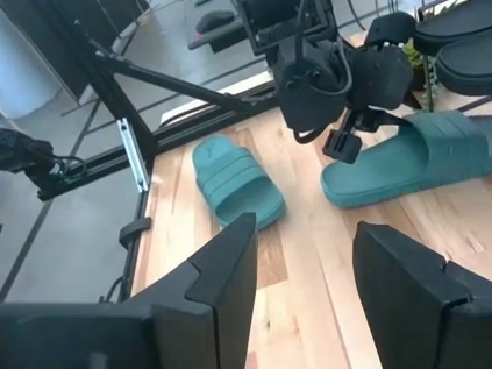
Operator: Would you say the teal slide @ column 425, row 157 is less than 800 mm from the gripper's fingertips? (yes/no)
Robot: Yes.
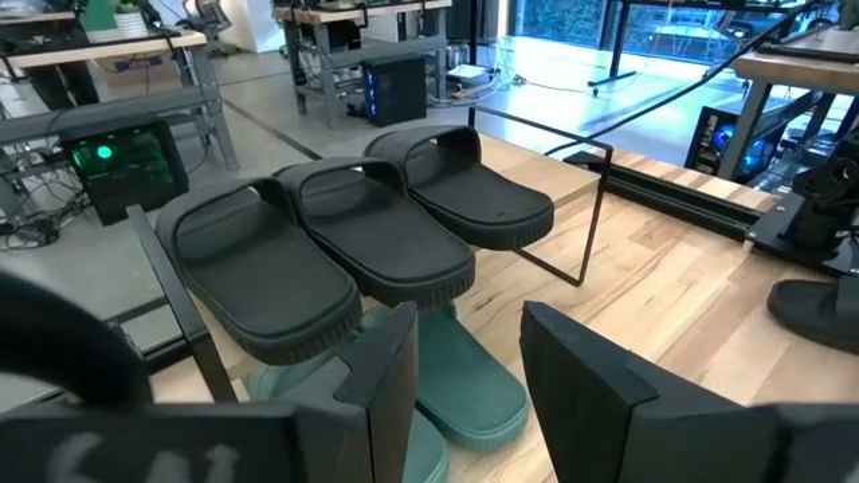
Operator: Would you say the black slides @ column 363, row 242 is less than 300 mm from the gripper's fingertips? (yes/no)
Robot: Yes.
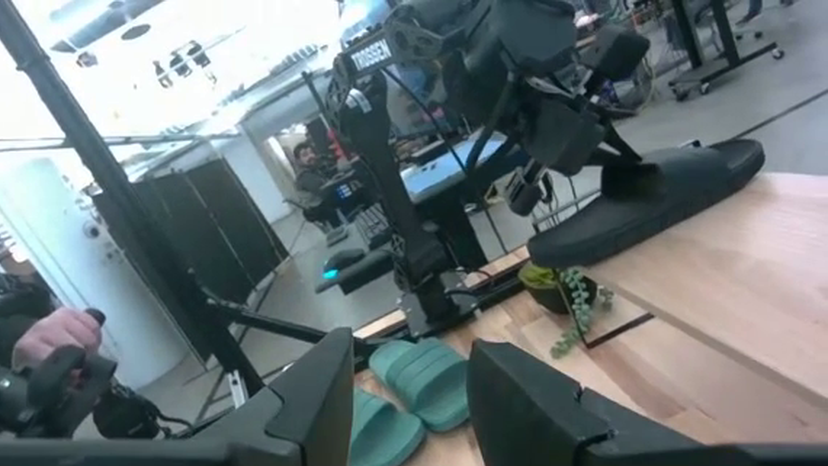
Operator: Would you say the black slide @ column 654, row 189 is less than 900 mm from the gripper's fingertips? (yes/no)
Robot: Yes.
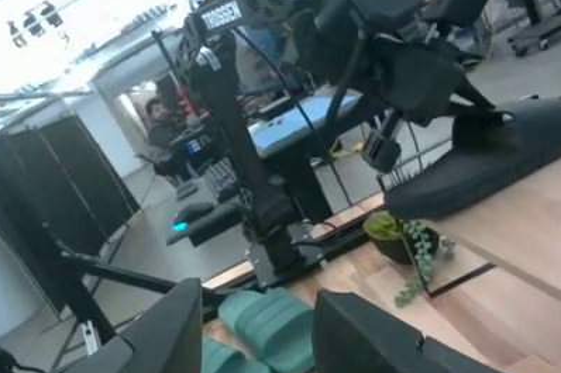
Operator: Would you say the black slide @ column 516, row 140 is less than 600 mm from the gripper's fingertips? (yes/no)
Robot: Yes.
